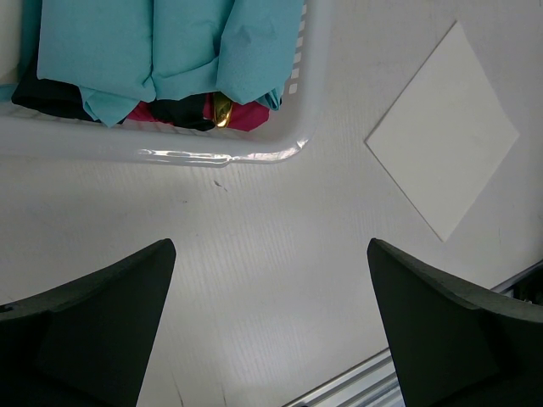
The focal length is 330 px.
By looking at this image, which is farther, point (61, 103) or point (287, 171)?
point (287, 171)

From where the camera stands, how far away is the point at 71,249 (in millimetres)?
263

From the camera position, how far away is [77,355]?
0.078 meters

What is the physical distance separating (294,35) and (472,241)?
0.424 meters

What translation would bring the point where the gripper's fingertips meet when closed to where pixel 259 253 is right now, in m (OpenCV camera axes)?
(-0.013, 0.028, 0.186)

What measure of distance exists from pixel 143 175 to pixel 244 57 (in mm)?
146

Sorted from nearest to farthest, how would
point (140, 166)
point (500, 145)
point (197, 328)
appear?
point (140, 166), point (197, 328), point (500, 145)

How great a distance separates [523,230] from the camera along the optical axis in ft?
1.762

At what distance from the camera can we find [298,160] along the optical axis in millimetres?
338

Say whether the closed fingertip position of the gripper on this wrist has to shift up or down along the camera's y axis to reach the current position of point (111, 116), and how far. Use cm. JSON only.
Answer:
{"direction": "up", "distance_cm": 6.4}

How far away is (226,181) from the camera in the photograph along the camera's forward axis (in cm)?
31.0

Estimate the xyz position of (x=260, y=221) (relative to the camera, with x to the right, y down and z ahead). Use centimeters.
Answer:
(-1.3, 1.3, 33.0)

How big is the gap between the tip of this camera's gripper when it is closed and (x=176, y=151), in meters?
0.081

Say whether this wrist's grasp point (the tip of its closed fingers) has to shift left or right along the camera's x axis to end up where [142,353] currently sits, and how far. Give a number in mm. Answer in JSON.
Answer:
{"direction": "left", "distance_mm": 44}

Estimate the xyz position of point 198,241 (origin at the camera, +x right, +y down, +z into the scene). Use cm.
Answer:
(-6.9, 3.0, 30.7)

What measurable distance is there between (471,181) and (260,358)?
0.365m

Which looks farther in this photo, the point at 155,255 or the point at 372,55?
the point at 372,55

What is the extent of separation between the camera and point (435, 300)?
0.292ft

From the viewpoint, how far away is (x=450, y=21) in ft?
1.295

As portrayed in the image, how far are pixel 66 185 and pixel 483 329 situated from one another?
279 mm

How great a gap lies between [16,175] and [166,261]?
18.0cm

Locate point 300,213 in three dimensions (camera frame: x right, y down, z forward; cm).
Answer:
(2.9, 0.5, 34.9)

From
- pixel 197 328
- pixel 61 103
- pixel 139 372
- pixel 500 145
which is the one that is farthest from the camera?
pixel 500 145

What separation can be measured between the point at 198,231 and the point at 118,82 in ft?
0.548

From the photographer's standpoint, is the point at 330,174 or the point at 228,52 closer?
the point at 228,52

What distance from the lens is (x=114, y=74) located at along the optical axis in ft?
0.520

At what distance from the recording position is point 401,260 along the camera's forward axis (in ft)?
0.379
